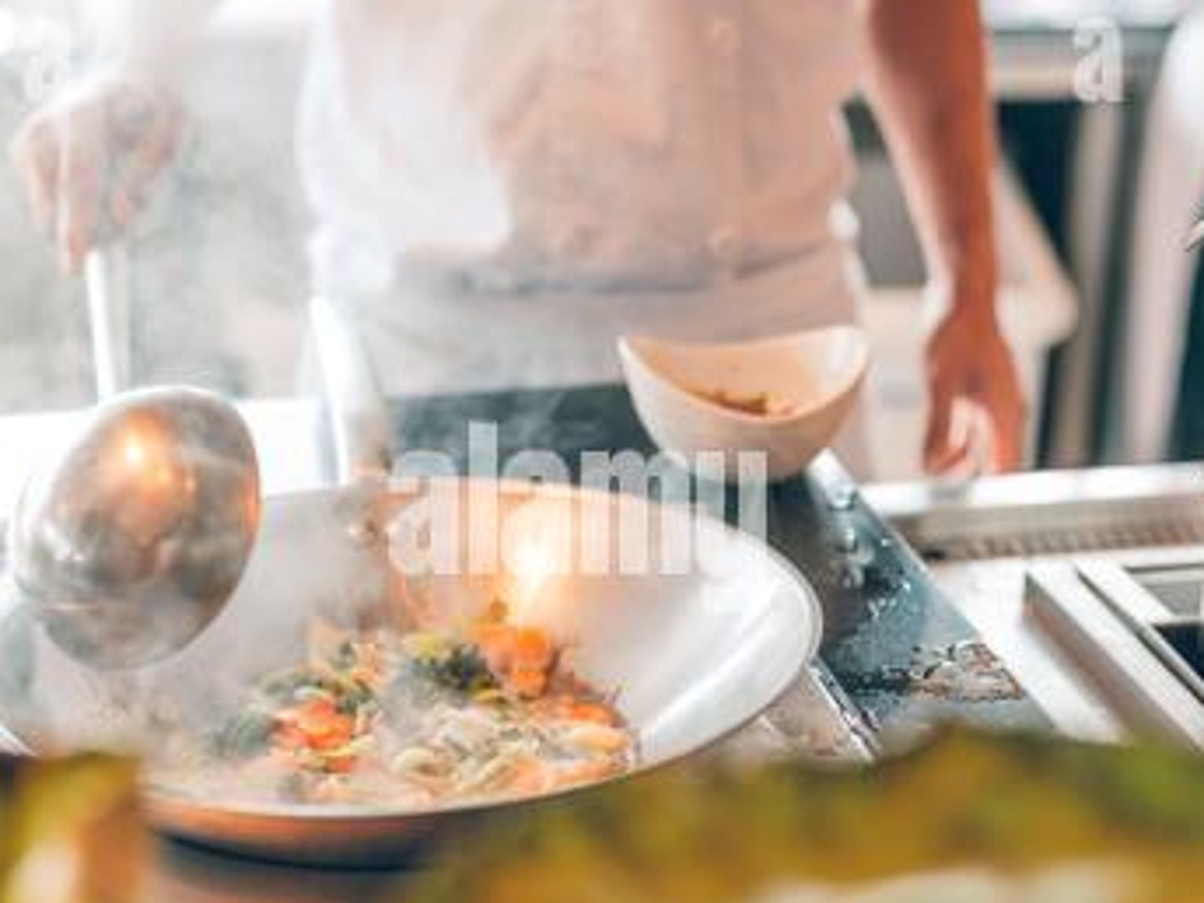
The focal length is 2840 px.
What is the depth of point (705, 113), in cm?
180.7
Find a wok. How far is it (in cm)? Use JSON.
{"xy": [425, 565], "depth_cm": 136.1}
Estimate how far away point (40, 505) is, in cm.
117.2
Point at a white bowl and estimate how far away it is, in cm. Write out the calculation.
Position in the image: (747, 372)
Opposite edges: (635, 400), (859, 390)
Apparent span = √((859 − 635)² + (400 − 390)²) = 224 px
Physical span ≈ 12.3 cm
Depth = focal length × physical span ÷ apparent span = 2840 × 12.3 ÷ 224 = 155.9 cm
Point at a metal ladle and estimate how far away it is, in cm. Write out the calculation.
Position in the image: (134, 505)
Opposite edges: (120, 246), (124, 666)
Apparent span = √((124 − 120)² + (666 − 246)²) = 420 px
Physical span ≈ 17.4 cm
Depth = focal length × physical span ÷ apparent span = 2840 × 17.4 ÷ 420 = 117.7 cm
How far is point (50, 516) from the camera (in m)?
1.17
